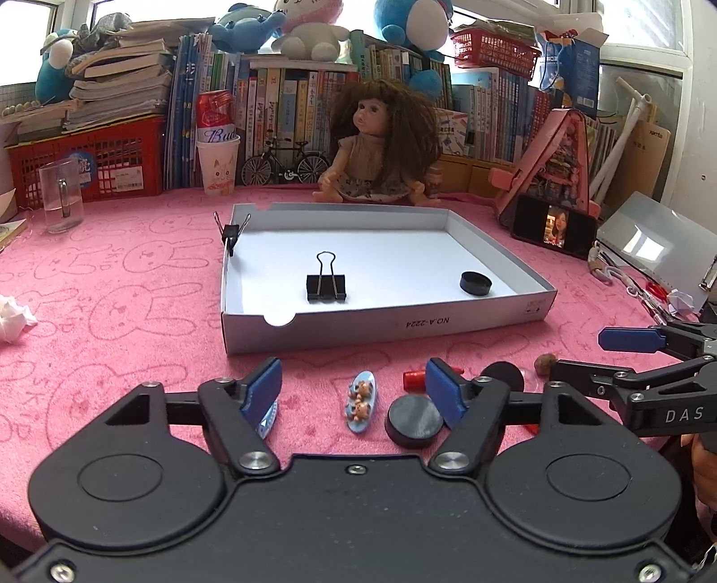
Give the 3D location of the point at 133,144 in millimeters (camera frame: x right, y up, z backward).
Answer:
(-398, 247, -462)

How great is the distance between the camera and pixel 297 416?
0.181 metres

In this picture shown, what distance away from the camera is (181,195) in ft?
1.699

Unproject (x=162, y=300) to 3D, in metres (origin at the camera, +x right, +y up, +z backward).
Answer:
(-0.168, -0.015, -0.254)

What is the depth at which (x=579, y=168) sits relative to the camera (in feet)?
1.541

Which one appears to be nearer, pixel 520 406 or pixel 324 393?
pixel 520 406

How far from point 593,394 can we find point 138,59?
710 mm

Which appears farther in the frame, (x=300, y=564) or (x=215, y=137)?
(x=215, y=137)

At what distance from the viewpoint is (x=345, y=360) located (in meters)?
0.227

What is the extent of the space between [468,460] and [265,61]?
2.150ft

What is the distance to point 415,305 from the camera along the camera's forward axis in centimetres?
23.5

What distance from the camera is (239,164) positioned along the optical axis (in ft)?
1.907

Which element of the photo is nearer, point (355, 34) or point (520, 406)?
point (520, 406)

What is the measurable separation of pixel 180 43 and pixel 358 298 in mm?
549

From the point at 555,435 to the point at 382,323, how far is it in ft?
0.578

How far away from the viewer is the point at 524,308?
28.0cm

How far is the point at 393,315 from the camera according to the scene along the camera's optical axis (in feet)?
0.765

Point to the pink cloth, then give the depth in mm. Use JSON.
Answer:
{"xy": [112, 314], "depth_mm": 226}
